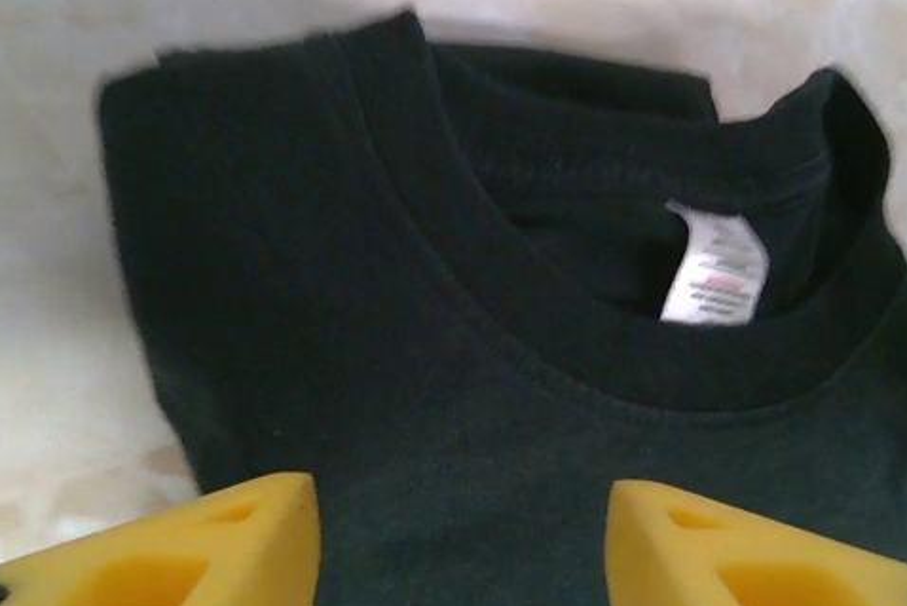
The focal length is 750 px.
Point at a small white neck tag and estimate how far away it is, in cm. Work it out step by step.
Location: (725, 265)
Edge pixels: (712, 323), (718, 214)
Apparent size = sqrt((718 - 712)^2 + (323 - 214)^2) = 109 px
Physical size: about 2.7 cm
Distance = focal length * physical size / apparent size = 750 * 2.7 / 109 = 18.6 cm
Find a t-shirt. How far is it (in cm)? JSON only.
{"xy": [401, 246], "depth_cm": 15.4}
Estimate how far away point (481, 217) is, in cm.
16.1
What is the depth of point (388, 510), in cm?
15.2
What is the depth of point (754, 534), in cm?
7.5
